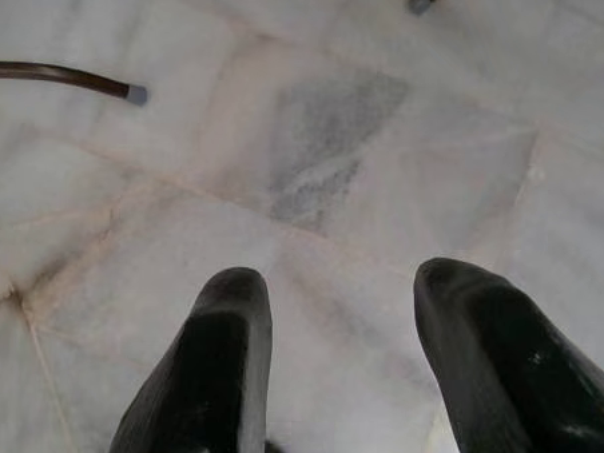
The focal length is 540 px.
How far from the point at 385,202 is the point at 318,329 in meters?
0.18

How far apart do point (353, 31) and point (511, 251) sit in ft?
1.26

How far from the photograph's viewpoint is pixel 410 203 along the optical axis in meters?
0.70

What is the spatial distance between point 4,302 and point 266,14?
55.3 centimetres

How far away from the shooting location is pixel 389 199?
70.6 cm

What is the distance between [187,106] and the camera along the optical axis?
769 millimetres

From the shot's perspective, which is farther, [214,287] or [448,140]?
[448,140]

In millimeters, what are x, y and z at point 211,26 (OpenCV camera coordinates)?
(-138, -305, 817)

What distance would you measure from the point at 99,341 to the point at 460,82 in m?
0.59

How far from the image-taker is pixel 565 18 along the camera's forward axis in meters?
0.81

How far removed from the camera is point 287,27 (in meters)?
0.81

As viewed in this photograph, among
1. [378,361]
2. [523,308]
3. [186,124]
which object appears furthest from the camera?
[186,124]

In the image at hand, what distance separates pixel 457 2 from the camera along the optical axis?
0.80 meters

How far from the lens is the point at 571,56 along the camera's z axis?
2.568 feet

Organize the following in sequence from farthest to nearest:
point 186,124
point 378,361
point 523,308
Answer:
point 186,124 > point 378,361 > point 523,308

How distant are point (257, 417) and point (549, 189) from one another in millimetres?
709

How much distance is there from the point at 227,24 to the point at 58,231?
39.2 centimetres

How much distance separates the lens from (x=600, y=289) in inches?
26.20

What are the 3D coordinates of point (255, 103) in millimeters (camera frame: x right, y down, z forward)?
(-66, -174, 761)

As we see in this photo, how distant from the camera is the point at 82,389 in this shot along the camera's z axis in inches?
26.28

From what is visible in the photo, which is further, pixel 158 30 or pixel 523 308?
pixel 158 30

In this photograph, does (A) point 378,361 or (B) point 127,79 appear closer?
(A) point 378,361

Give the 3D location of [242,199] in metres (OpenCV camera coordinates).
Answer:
(-0.080, -0.036, 0.719)
